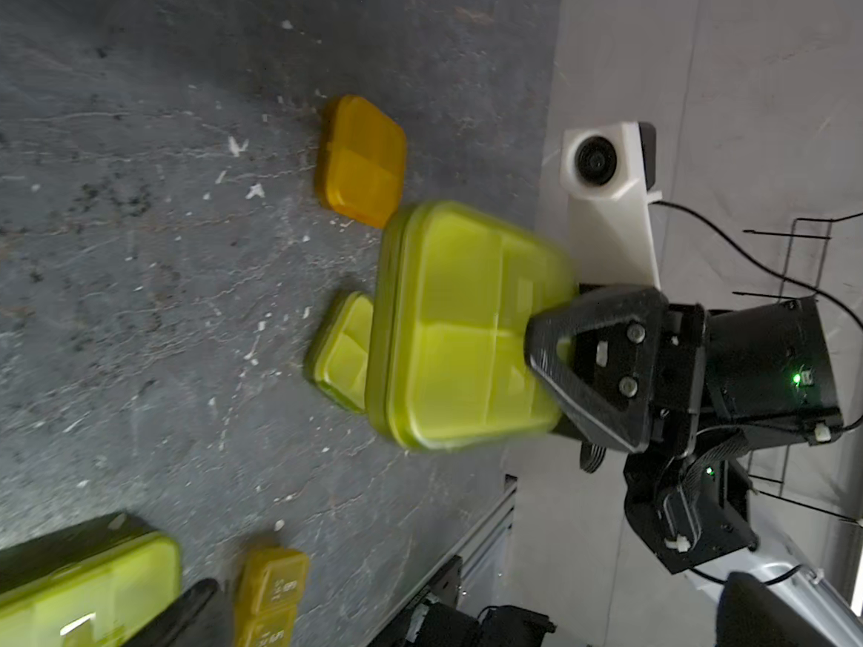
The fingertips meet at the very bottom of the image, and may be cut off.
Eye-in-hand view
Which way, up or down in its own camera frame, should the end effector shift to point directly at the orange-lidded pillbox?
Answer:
Up
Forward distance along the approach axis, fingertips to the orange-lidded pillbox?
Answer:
Approx. 276 mm
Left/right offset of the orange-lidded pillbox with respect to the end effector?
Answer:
72 mm left
